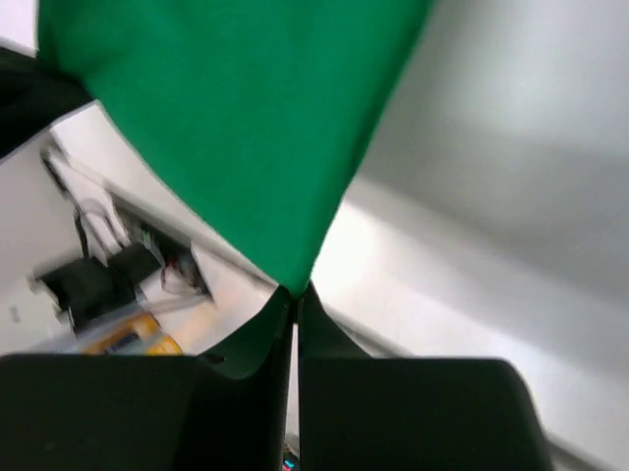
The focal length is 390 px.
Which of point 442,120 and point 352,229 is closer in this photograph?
point 442,120

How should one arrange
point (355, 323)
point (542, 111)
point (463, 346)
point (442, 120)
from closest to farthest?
point (542, 111)
point (442, 120)
point (463, 346)
point (355, 323)

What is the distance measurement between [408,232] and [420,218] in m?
0.014

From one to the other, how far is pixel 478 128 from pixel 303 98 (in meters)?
0.075

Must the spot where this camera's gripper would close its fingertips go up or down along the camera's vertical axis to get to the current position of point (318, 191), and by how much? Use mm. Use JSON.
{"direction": "up", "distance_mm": 39}

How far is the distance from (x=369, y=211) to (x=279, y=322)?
0.472 ft

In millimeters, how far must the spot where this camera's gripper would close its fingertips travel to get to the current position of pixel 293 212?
39

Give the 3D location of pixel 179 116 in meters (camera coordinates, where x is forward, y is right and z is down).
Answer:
(0.200, -0.071, -0.066)

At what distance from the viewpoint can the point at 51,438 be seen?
0.096 feet

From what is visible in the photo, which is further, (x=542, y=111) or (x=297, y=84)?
(x=297, y=84)

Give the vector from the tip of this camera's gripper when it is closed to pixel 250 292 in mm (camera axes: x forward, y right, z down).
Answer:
(282, -66, 41)

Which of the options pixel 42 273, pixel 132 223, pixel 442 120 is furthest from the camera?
pixel 132 223

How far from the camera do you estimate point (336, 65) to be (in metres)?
0.157

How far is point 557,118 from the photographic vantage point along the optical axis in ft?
0.446

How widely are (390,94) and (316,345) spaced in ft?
0.419

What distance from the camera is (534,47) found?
12.8 cm

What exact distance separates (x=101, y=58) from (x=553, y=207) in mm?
239

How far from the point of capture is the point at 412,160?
0.616 ft

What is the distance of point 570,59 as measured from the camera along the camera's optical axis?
124mm

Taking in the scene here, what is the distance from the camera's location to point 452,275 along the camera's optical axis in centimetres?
21.6

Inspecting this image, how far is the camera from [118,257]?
0.475 metres

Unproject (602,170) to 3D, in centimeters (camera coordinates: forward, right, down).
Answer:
(13.6, 10.3, -2.6)

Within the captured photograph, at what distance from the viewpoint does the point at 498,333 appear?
219mm

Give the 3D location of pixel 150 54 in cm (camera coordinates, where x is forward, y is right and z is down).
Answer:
(19.6, -8.5, -9.7)

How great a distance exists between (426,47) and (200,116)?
0.112 meters

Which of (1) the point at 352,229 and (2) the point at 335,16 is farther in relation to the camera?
(1) the point at 352,229

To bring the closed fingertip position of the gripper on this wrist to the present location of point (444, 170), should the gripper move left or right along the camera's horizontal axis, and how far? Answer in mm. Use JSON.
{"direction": "right", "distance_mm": 67}
